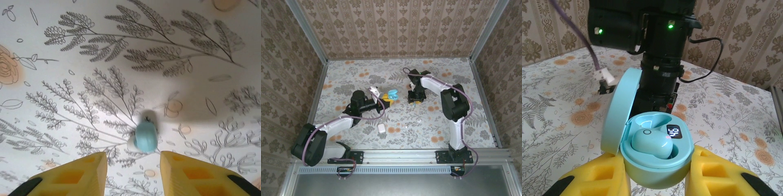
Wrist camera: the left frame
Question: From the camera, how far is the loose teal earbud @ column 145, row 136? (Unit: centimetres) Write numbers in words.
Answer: ten centimetres

